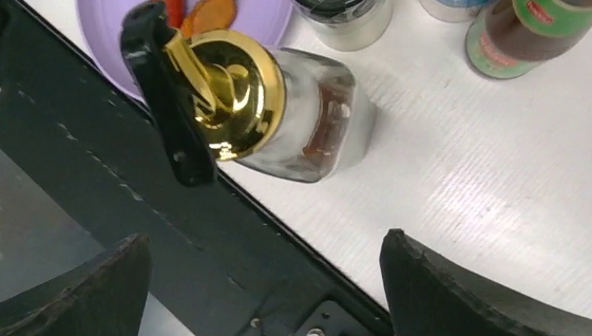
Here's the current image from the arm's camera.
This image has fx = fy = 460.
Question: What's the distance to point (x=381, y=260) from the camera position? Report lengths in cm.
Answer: 15.1 cm

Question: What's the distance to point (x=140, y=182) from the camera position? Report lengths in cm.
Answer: 41.9 cm

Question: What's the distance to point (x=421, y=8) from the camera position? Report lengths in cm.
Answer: 35.7 cm

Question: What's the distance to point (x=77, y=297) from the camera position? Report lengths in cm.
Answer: 8.8 cm

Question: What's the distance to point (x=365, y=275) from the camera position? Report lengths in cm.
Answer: 37.5 cm

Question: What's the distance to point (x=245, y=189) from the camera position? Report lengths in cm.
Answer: 40.0 cm

